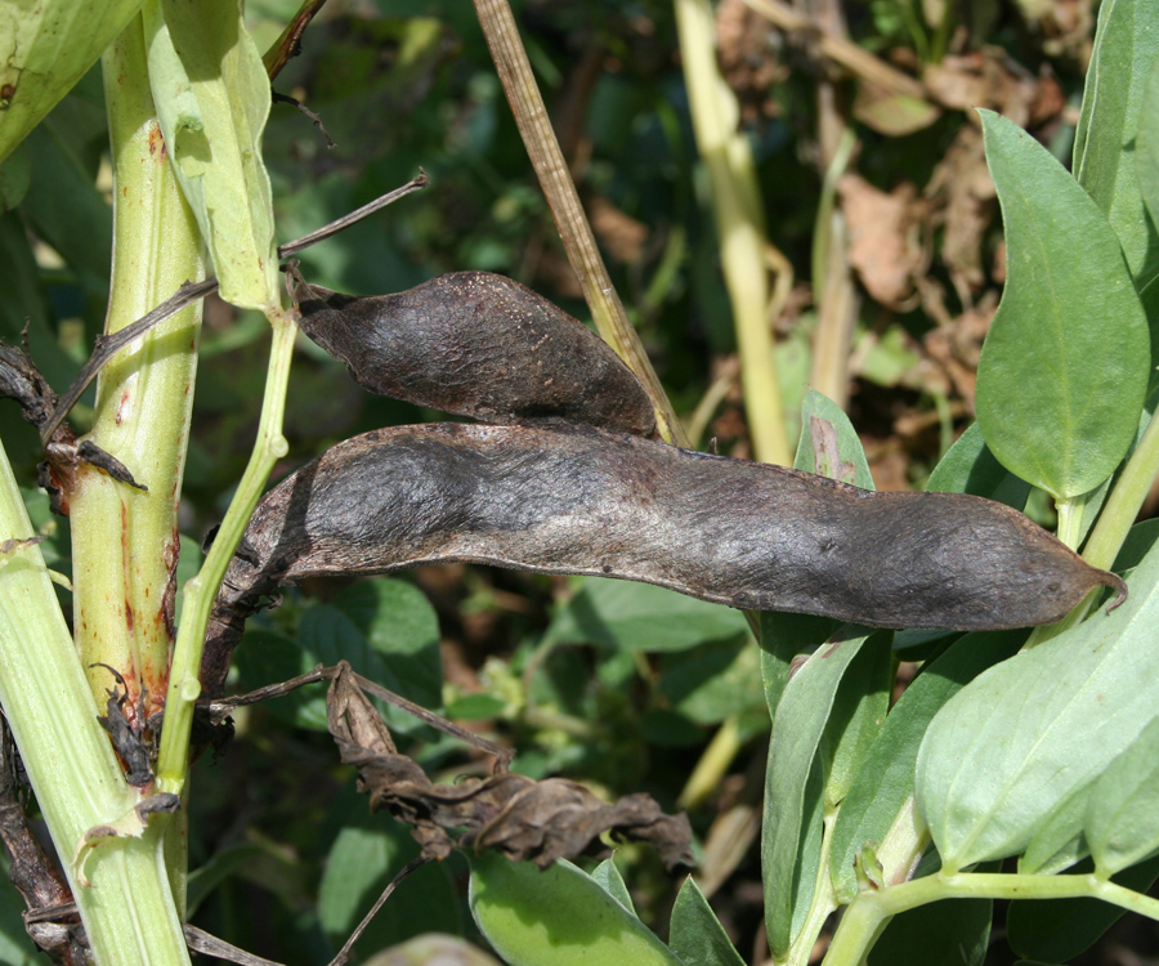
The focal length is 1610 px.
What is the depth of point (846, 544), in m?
0.172
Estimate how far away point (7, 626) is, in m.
0.161
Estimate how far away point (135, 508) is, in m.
0.171
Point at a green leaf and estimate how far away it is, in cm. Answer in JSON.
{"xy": [1059, 327], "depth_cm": 16.9}
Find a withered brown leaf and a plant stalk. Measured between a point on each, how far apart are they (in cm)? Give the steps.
Withered brown leaf: pixel (491, 800), depth ≈ 16.4 cm
Plant stalk: pixel (135, 407), depth ≈ 17.2 cm
Difference across the image ≈ 5.6 cm
Depth difference = 17.2 − 16.4 = 0.8 cm
Distance = √(difference across the image² + depth difference²) = √(5.6² + 0.8²) = 5.7 cm
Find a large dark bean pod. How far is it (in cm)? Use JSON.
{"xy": [647, 527], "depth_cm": 17.7}
